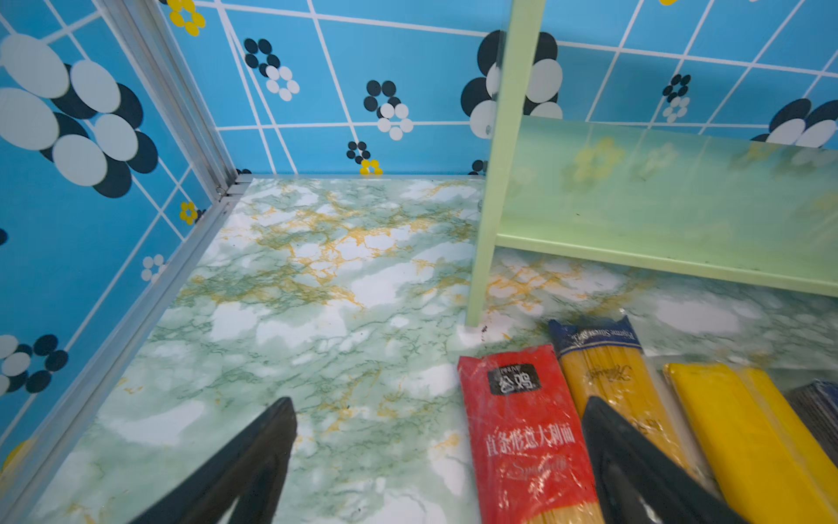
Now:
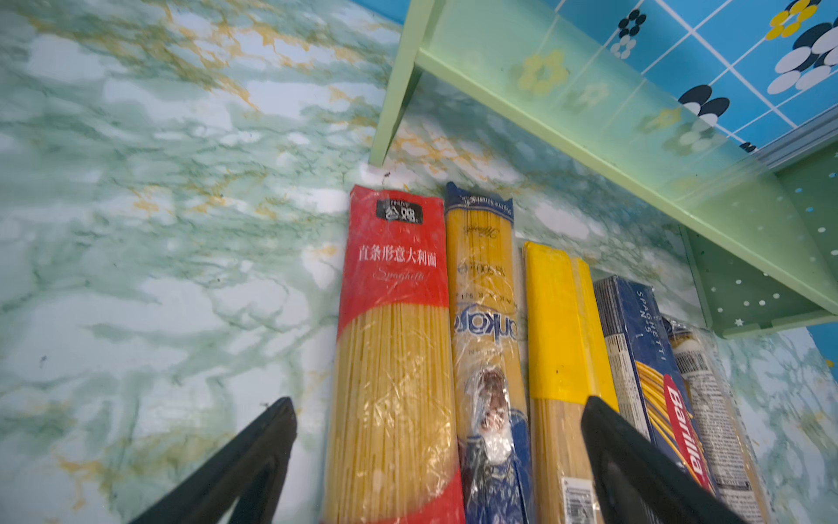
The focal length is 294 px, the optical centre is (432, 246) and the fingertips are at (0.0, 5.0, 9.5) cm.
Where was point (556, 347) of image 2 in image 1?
out of view
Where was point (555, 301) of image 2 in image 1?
[749, 449]
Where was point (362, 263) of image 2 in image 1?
[492, 459]
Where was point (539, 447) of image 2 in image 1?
out of view
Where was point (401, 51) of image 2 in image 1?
[482, 238]
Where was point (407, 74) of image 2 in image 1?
[490, 253]
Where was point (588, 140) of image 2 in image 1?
[703, 252]
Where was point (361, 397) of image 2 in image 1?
out of view
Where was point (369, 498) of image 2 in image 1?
out of view
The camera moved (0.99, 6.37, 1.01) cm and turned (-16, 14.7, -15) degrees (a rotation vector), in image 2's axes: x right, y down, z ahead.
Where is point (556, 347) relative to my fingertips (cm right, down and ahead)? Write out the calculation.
Same point in image 1: out of view, so can't triangulate
Depth ≈ 26.0 cm
Right of the camera ≈ 10.9 cm
Down from the camera ≈ 8.4 cm
Offset = (right, down, depth) − fingertips = (10.9, 8.4, 26.0) − (0.0, 5.0, 9.5) = (10.9, 3.4, 16.5) cm
Is that point where the fingertips would close? no
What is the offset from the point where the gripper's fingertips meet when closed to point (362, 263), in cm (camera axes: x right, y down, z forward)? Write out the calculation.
Same point in image 1: (492, 459)
Lens distortion: small, but non-square pixels can throw off triangulation
Depth ≈ 22.1 cm
Right of the camera = (x − centre x) × depth / focal length = (362 − 432) × 22.1 / 294 = -5.3 cm
Down from the camera = (y − centre y) × depth / focal length = (263 − 246) × 22.1 / 294 = 1.3 cm
Offset = (right, down, depth) − fingertips = (-5.3, 1.3, 22.1) − (0.0, 5.0, 9.5) = (-5.3, -3.7, 12.6) cm
Is that point where the fingertips would close? no
